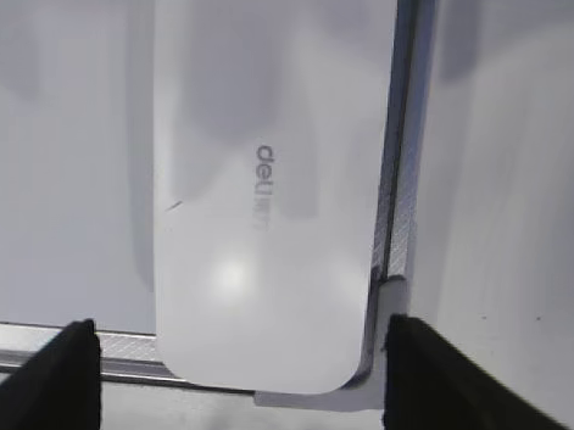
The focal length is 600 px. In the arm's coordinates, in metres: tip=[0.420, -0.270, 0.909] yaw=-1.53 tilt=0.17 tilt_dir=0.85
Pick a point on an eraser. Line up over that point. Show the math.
Eraser: at (267, 191)
Where the gripper would land: (256, 270)
Gap right in the image ≈ 0.003 m
Gap up in the image ≈ 0.022 m
Image right, in the arm's axes = (cos(yaw), sin(yaw)) = (cos(-1.53), sin(-1.53)) = (0.041, -0.999)
Image up, in the arm's axes = (-sin(yaw), cos(yaw)) = (0.999, 0.041)
Move = gap right × image right + gap up × image up = 0.003 × (0.041, -0.999) + 0.022 × (0.999, 0.041) = (0.022, -0.002) m
Target = tip + move = (0.420, -0.270) + (0.022, -0.002) = (0.442, -0.272) m
Distance to move = √(0.022² + (-0.002)²) = 0.022 m
Lined up before the move (within 0.02 m)? 0.022 ≥ 0.02, so no
